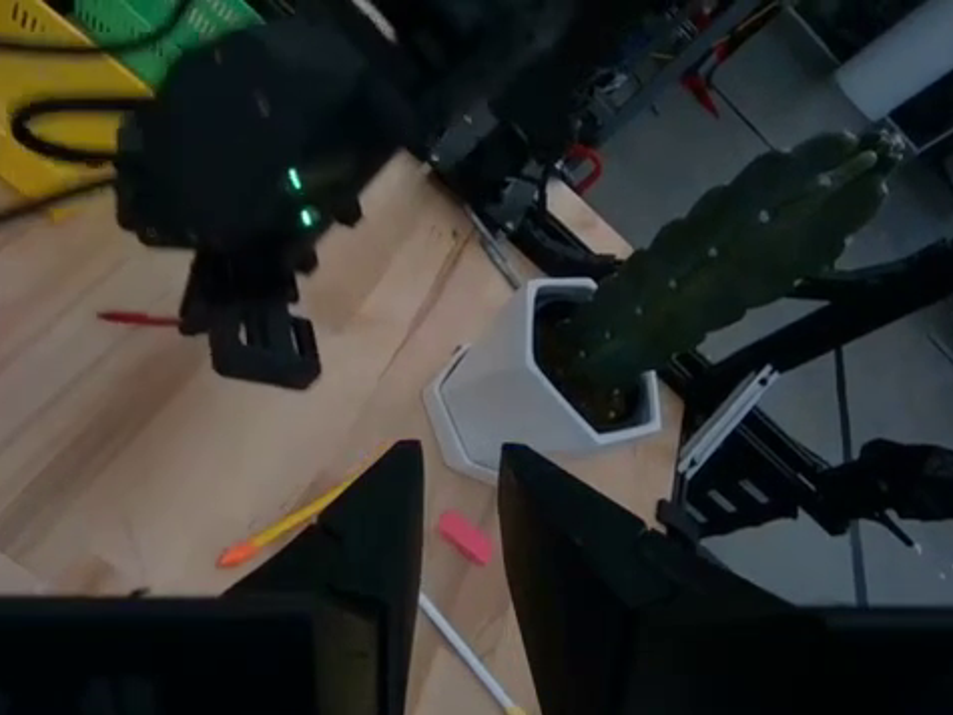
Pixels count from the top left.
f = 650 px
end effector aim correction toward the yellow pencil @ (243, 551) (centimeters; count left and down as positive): (11.8, 19.5)
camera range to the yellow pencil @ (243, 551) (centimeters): 41.2
